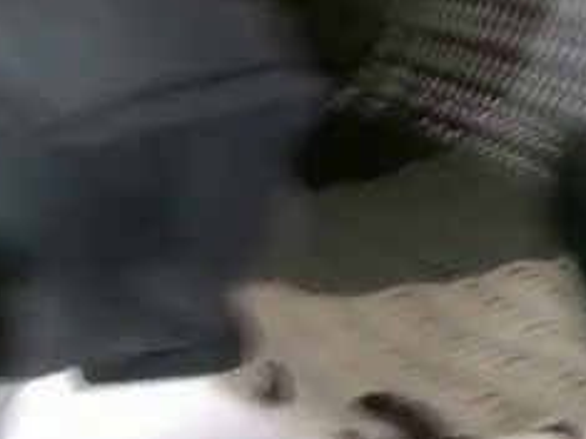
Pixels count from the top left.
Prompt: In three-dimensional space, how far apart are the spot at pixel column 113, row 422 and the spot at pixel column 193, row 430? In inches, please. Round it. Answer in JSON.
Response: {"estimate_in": 3}

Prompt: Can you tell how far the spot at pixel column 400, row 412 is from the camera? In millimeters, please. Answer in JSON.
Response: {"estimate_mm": 230}

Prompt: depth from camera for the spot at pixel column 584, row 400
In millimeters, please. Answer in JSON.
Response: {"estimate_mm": 256}

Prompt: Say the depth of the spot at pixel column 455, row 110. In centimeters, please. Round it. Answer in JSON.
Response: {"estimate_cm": 60}

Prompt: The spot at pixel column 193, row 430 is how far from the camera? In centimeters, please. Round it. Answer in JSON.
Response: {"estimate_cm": 73}

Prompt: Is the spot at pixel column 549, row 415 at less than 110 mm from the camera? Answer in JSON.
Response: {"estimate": false}

